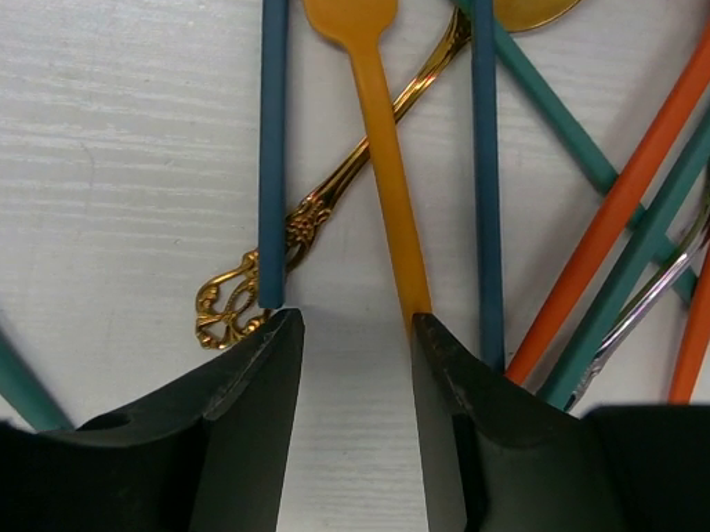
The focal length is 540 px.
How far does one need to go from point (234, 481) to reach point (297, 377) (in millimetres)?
65

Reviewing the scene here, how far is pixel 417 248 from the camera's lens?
146mm

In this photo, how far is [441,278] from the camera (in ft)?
0.509

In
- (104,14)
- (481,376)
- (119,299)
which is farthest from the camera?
(119,299)

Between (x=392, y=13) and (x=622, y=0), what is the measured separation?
61 mm

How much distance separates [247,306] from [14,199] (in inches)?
2.54

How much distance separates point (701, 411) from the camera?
0.033m

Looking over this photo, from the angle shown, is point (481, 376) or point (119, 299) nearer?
point (481, 376)

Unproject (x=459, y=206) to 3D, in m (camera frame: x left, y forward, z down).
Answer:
(-0.029, 0.149, -0.016)

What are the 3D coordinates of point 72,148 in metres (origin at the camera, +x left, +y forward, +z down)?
(0.070, 0.136, -0.029)

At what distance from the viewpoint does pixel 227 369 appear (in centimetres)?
10.0

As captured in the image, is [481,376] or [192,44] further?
[192,44]

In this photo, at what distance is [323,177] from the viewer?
0.471 ft

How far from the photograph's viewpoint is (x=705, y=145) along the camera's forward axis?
0.466 feet

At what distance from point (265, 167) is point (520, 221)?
0.236 ft

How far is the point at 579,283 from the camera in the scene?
0.147m

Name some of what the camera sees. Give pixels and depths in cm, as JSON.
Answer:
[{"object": "teal stick", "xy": [550, 102], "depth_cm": 13.8}, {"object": "amber fork", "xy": [379, 156], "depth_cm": 13.8}]

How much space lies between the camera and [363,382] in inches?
6.43
